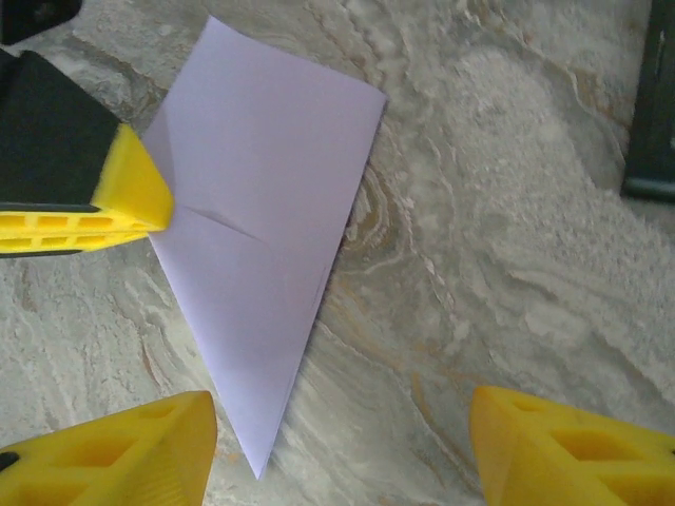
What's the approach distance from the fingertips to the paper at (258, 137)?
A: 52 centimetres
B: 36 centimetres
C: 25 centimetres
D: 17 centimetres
D
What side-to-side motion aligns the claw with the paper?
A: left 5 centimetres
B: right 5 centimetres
A
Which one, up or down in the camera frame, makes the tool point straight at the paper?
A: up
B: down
A
